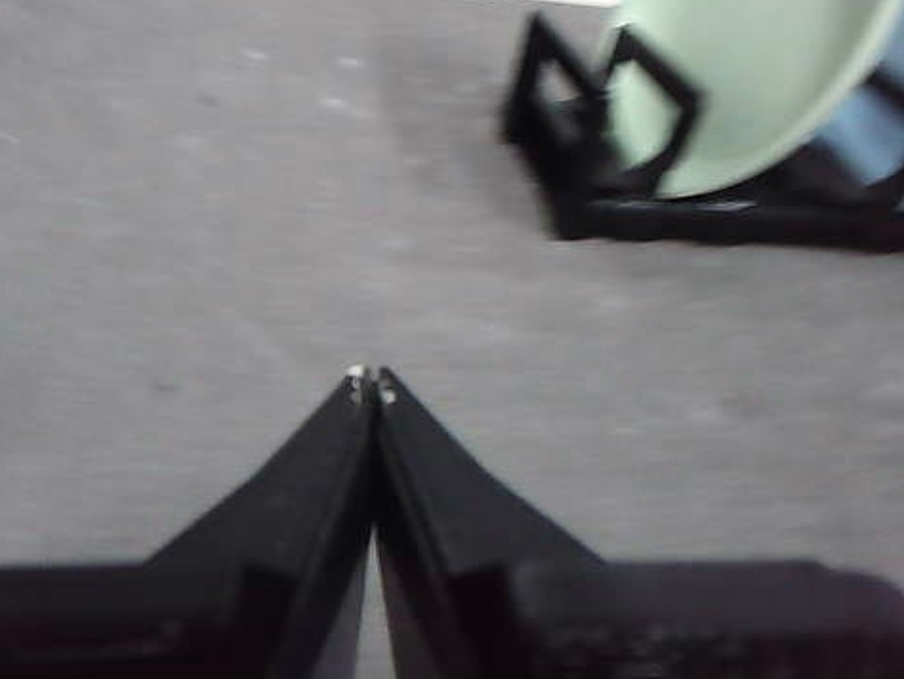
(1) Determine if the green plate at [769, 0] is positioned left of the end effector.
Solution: No
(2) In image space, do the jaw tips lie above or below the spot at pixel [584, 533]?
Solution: Above
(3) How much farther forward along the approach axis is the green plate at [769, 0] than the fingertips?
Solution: 34.9 centimeters
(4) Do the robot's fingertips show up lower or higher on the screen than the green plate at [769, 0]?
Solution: Lower
